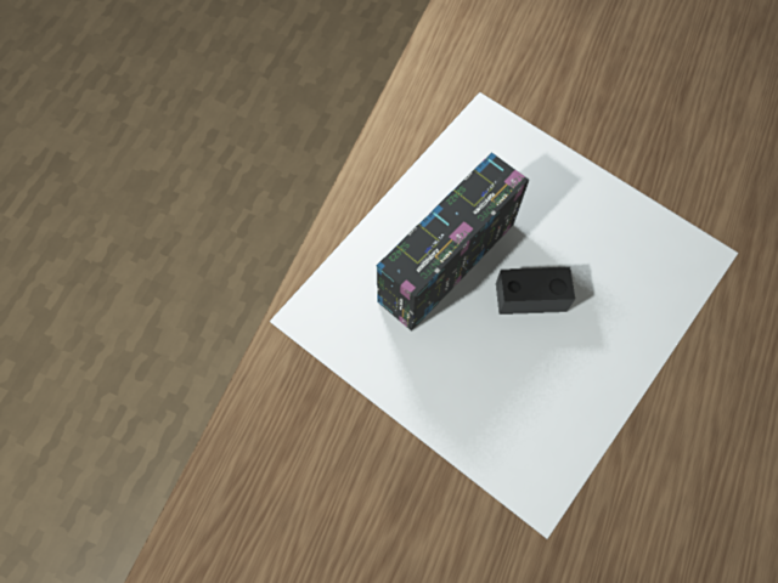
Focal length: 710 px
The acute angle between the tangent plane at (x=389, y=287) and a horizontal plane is 90 deg.
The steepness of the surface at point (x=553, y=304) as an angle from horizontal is 88 deg.
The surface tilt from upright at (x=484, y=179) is 90 deg.
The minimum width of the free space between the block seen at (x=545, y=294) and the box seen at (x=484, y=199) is 3cm.
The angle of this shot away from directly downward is 23 deg.
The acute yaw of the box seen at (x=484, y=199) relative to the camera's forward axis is 42 deg.
